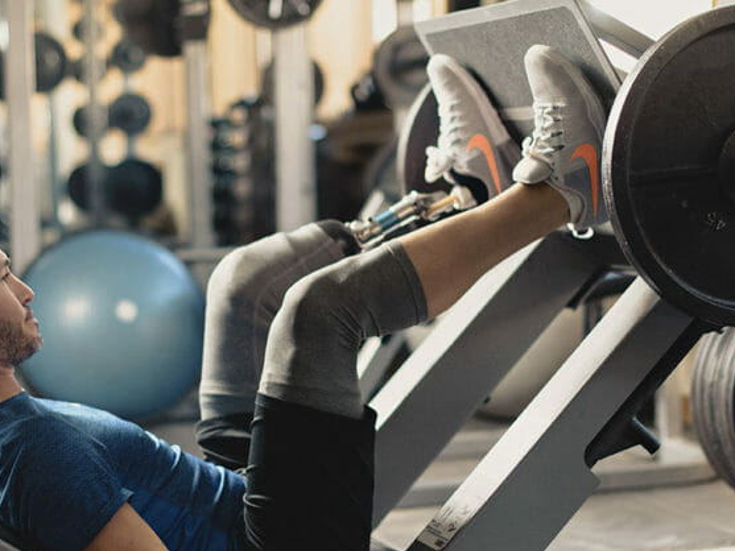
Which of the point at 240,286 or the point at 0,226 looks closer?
the point at 240,286

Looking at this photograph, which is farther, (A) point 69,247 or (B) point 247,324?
(A) point 69,247

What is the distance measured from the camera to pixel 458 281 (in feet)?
6.10

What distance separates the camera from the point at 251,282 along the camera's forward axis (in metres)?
2.13

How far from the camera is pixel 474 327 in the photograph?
7.64 ft

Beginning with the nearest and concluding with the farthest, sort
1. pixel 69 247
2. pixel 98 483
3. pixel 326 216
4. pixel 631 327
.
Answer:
pixel 98 483 → pixel 631 327 → pixel 69 247 → pixel 326 216

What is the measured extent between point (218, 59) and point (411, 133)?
7868 millimetres

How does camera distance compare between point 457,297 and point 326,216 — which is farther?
point 326,216

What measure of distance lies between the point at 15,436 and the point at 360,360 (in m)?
1.70

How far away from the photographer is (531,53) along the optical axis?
2.05 metres

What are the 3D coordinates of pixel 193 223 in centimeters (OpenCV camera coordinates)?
(-76, -23, 611)

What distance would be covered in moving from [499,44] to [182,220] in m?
8.70

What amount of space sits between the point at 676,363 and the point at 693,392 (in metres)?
0.77

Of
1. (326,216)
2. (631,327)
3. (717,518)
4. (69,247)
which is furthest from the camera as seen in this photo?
(326,216)

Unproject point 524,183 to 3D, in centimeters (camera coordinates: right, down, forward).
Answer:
(22, -13, 197)

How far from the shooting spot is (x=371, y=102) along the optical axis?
649 centimetres

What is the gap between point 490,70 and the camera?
7.51 ft

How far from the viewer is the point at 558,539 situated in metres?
3.05

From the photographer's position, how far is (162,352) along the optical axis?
398 centimetres

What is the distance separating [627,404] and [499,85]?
1.97 feet

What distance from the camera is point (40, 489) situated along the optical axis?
5.55ft

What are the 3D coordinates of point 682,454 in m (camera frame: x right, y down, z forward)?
(0.88, 0.50, 3.83)

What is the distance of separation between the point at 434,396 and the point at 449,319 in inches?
6.8
